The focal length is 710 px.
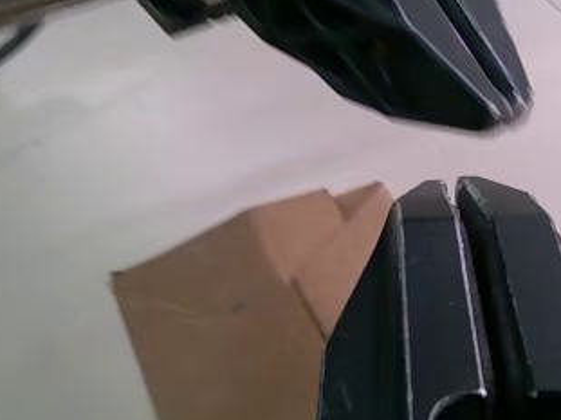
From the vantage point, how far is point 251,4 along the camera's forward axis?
0.379 feet

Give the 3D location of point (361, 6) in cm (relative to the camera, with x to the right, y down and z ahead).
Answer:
(1.1, -2.9, 9.8)

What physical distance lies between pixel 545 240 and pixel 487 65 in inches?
1.20

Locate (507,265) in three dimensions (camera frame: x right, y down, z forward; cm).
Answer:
(2.4, 0.6, 7.2)

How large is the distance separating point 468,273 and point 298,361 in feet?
0.196

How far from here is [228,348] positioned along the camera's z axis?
134 mm

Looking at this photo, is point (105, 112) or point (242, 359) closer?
point (242, 359)

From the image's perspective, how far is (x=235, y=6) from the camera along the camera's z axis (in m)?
0.120

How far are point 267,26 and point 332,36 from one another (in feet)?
0.042

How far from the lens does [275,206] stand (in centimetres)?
14.7

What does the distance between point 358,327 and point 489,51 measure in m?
0.049

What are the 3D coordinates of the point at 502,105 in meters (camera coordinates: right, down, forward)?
(0.030, -0.014, 0.093)

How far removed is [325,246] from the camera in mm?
141

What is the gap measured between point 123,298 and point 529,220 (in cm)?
8.9

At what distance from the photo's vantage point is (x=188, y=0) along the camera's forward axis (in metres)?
0.144

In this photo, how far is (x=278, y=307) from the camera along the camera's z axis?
0.436 feet

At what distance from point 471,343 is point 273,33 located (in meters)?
0.068

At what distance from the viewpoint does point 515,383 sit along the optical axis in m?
0.060

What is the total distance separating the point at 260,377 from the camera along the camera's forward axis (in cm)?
13.0
